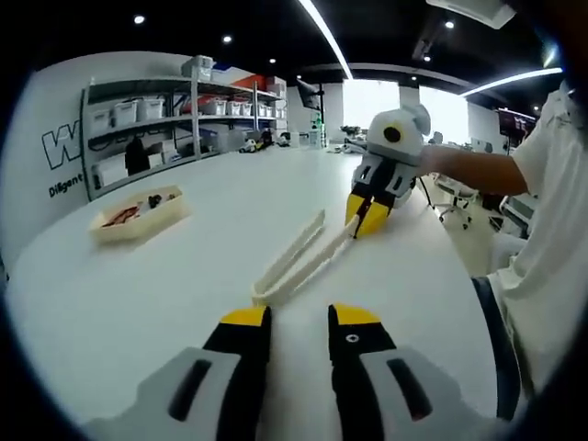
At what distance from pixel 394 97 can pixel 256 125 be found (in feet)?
12.551

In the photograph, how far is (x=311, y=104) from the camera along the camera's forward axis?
1.846 meters

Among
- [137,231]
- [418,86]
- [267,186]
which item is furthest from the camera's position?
[418,86]

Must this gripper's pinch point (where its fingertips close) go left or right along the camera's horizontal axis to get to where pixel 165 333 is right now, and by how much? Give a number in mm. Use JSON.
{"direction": "left", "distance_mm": 93}

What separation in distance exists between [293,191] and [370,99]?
17.890 ft

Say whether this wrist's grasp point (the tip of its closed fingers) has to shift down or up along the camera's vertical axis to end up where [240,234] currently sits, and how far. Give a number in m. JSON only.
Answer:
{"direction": "up", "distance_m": 0.034}

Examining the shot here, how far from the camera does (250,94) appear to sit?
2.997 metres

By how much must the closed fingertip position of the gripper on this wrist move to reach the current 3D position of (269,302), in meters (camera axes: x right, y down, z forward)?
(-0.018, 0.008, 0.006)

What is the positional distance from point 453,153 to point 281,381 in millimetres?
402

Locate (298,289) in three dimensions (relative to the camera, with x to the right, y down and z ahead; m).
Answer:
(0.000, 0.054, 0.147)

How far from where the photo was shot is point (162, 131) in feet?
6.622

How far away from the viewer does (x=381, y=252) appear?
7.31 inches

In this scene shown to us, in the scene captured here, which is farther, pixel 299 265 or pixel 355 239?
pixel 355 239

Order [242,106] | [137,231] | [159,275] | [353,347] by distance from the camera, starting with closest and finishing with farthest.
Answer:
[353,347] < [159,275] < [137,231] < [242,106]

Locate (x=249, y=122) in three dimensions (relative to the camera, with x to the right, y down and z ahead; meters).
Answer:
(-0.940, -1.902, 3.325)

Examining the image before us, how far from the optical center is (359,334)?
0.071 m

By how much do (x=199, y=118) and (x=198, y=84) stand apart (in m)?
0.549

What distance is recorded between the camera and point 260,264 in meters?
0.176

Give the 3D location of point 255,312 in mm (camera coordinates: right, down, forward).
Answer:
(-24, 51, 98)

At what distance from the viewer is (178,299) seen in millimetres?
129

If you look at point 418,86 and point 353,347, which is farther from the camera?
point 418,86

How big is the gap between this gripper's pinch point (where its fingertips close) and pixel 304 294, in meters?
0.019

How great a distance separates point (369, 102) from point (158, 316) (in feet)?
18.804

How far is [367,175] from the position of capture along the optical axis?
23.7cm

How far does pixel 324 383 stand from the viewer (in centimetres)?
7.7

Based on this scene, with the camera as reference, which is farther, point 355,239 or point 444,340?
point 355,239

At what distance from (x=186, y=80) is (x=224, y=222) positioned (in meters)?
2.632
